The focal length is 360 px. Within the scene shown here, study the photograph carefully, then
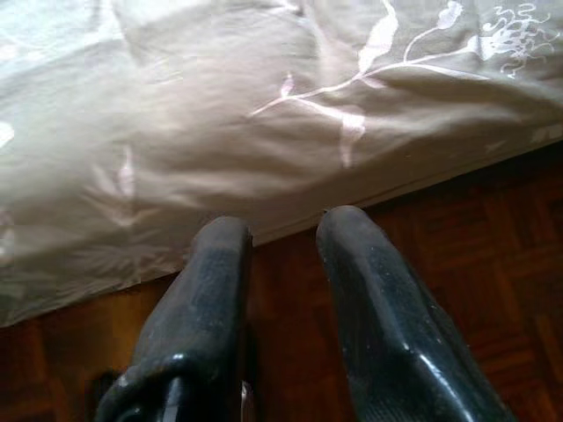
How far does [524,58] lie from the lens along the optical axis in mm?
259

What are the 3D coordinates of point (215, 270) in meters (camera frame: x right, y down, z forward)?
(-0.012, 0.012, 0.066)

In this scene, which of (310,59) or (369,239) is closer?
(369,239)

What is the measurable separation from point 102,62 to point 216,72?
0.252ft

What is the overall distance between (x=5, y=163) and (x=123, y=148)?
3.07 inches

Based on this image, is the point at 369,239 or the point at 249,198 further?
the point at 249,198

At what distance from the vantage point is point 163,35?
235 millimetres

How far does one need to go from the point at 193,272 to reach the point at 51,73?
238 millimetres

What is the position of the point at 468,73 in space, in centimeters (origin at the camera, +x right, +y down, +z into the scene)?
(13.8, -9.7, 25.5)

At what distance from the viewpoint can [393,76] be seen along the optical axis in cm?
24.8

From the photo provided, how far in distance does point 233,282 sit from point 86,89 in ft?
0.743

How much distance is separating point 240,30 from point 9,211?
0.686 feet

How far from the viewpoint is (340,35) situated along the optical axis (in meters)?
0.239

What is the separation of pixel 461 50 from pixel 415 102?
4.6cm

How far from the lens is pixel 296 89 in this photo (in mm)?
243

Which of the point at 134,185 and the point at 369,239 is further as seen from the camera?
the point at 134,185

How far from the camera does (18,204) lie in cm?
25.0

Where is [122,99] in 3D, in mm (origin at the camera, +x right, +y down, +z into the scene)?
(-106, -71, 235)

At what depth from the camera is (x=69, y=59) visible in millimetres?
234

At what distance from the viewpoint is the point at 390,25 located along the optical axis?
0.788 ft

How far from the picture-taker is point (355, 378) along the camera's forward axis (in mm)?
70
